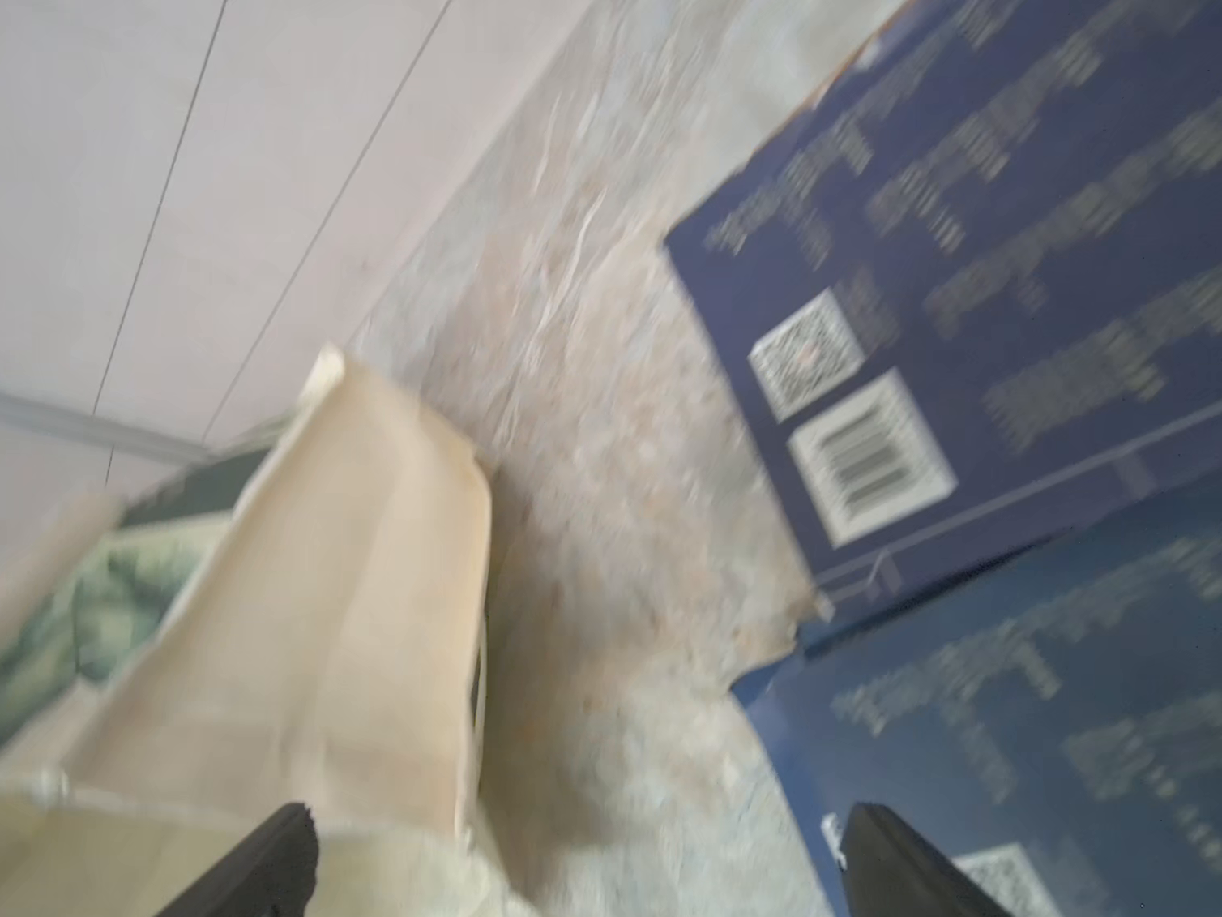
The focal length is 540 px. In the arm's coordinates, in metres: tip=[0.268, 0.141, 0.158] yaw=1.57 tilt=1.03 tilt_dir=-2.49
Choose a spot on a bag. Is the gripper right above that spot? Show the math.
Bag: pixel (344, 588)
Spot straight below the gripper: (823, 762)
Error right in the image ~ -0.159 m
Error up in the image ~ 0.054 m
Image right, in the arm's axes = (cos(yaw), sin(yaw)) = (cos(1.57), sin(1.57)) = (0.001, 1.000)
Image up, in the arm's axes = (-sin(yaw), cos(yaw)) = (-1.000, 0.001)
Move = error right * image right + error up * image up = -0.159 * (0.001, 1.000) + 0.054 * (-1.000, 0.001) = (-0.054, -0.159) m
New position = tip + move = (0.268, 0.141) + (-0.054, -0.159) = (0.214, -0.018) m
Length of the move = sqrt((-0.054)**2 + (-0.159)**2) = 0.168 m
Lined up (within 0.02 m)? 0.168 >= 0.02, so no
